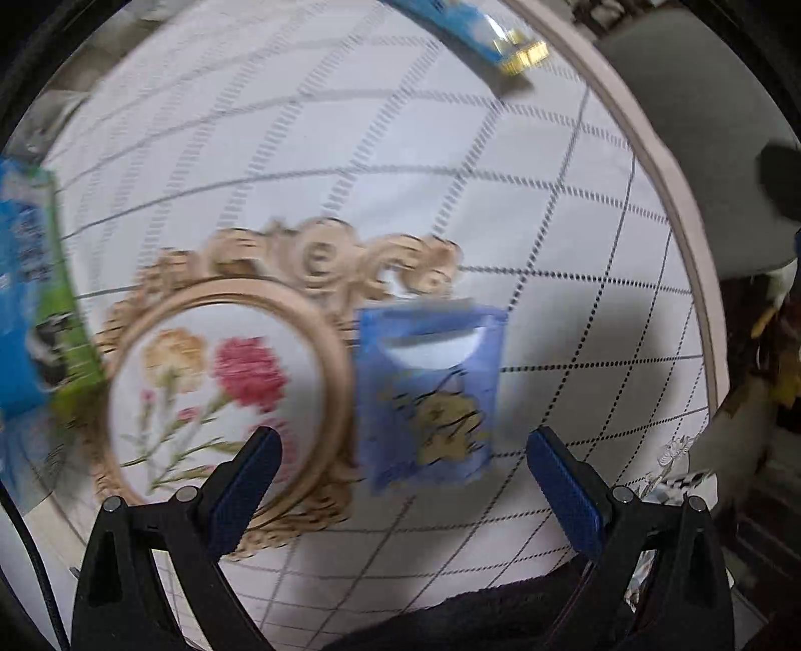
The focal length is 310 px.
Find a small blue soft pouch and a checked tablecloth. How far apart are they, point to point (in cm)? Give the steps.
Small blue soft pouch: pixel (430, 391), depth ≈ 14.6 cm
Checked tablecloth: pixel (350, 149), depth ≈ 13.2 cm
Difference across the image ≈ 12.6 cm
Depth difference = 14.6 − 13.2 = 1.4 cm
Total distance = √(difference across the image² + depth difference²) = √(12.6² + 1.4²) = 12.7 cm
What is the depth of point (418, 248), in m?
0.141
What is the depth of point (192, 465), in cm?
15.0
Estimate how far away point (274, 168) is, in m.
0.131
